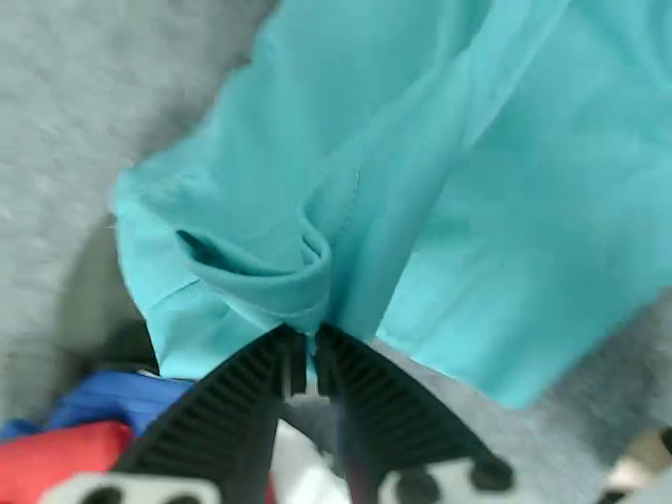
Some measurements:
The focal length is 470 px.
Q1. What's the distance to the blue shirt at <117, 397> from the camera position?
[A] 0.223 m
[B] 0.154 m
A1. [A]

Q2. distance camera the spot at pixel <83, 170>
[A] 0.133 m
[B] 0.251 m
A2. [B]

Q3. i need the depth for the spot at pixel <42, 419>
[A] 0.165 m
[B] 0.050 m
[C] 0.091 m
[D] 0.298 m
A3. [D]

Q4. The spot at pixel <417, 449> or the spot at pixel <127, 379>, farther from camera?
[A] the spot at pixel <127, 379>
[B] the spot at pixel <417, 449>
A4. [A]

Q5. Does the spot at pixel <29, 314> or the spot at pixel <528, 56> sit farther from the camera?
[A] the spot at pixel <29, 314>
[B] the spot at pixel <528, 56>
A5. [A]

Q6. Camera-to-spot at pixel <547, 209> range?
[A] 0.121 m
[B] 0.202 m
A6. [B]

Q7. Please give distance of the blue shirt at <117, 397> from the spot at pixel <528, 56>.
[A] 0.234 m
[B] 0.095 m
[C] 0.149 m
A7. [A]

